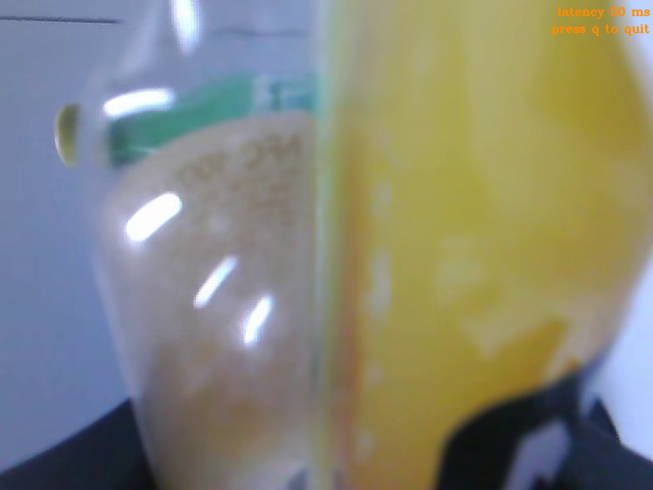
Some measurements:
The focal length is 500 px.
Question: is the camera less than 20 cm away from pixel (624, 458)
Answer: Yes.

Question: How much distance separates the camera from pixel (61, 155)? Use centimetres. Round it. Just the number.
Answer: 23

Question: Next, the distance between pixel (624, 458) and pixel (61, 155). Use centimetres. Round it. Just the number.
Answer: 23

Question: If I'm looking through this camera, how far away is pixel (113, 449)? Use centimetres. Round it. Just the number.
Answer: 7

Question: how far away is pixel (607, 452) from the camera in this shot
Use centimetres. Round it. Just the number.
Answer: 7

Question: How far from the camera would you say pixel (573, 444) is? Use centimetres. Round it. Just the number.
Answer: 7

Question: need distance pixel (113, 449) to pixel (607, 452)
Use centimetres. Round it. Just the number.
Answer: 7

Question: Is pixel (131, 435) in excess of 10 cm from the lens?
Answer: No.

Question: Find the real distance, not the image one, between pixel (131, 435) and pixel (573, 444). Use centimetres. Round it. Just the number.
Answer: 6

